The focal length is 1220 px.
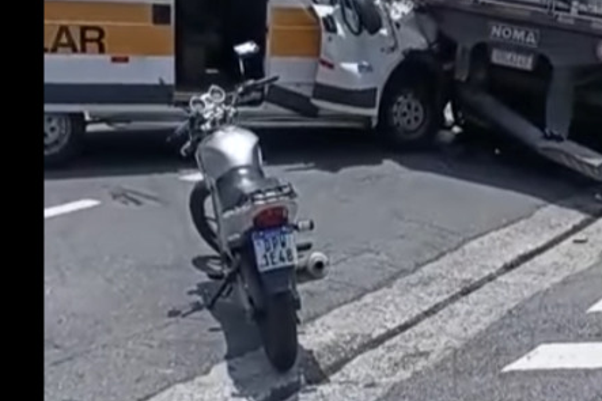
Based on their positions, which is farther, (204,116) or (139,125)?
(139,125)

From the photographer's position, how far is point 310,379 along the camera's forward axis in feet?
18.8

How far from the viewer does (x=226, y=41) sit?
11379 millimetres

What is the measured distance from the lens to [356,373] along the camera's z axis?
5.84 m

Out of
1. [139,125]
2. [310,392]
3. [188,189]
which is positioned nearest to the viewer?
[310,392]

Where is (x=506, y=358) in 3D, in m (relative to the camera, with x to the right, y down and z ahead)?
(1.00, 0.77, 5.96)

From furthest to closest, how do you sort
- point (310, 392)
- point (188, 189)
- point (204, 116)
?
1. point (188, 189)
2. point (204, 116)
3. point (310, 392)

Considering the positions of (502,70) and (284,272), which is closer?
(284,272)

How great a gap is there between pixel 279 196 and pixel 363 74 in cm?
456

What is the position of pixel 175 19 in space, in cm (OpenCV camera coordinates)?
(-108, -156, 1057)

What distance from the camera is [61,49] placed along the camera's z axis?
9737 mm

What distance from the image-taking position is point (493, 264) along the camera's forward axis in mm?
7677

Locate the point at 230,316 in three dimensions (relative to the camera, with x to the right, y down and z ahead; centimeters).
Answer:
(-37, 61, 653)

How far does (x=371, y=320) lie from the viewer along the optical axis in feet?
21.7

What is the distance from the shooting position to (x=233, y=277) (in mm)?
6176

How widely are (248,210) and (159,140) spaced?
548 centimetres

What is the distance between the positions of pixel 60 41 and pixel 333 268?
11.5ft

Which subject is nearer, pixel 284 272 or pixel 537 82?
pixel 284 272

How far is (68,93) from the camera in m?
9.83

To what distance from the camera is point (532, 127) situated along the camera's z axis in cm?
1021

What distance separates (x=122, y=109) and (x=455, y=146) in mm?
3011

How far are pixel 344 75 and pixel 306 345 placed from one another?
4.54 metres

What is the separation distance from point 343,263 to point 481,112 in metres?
3.47
